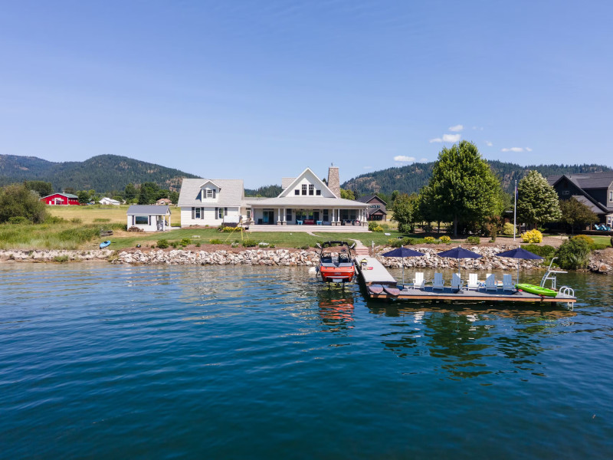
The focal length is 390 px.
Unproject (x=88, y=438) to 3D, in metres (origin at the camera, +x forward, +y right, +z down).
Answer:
(8.82, -4.88, 4.67)

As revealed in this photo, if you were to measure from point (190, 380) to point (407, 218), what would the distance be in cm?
4477

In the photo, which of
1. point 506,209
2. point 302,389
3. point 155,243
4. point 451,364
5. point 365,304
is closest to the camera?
point 302,389

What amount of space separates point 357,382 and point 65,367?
9425 mm

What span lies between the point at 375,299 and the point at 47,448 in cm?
1730

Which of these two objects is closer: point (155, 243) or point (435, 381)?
point (435, 381)

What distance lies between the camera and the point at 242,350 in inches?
559

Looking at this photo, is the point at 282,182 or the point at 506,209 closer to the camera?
the point at 506,209

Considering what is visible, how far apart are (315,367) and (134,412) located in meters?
5.48

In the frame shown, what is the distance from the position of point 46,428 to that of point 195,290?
15.6 m

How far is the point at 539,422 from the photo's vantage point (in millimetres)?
9625

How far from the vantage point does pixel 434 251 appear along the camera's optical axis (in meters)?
39.2

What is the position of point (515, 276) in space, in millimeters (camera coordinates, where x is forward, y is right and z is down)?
(32781, 17356, 3853)

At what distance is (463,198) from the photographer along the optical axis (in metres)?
44.8

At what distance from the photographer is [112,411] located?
9.99 meters

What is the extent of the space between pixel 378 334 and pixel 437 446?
816 centimetres

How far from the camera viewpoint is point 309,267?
3522 centimetres

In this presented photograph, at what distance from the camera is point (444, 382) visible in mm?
11828

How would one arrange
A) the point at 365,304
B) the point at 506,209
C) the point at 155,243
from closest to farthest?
the point at 365,304
the point at 155,243
the point at 506,209

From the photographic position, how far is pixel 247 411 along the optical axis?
32.9 feet

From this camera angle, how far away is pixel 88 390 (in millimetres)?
11148

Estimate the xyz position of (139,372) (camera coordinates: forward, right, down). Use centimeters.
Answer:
(1231, -523, 446)

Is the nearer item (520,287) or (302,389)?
(302,389)
